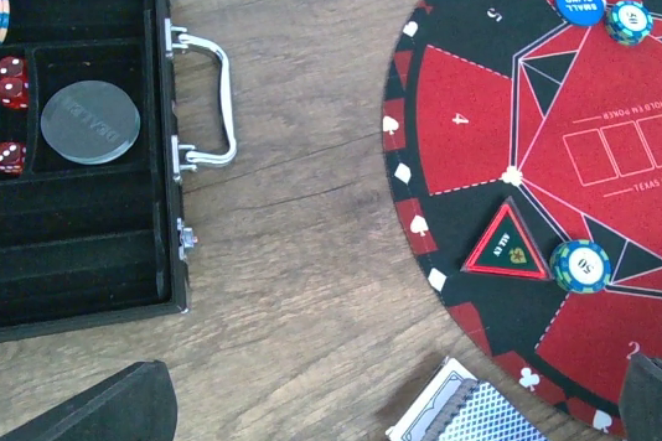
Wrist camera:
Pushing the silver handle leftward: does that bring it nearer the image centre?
no
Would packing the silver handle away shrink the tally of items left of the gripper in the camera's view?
yes
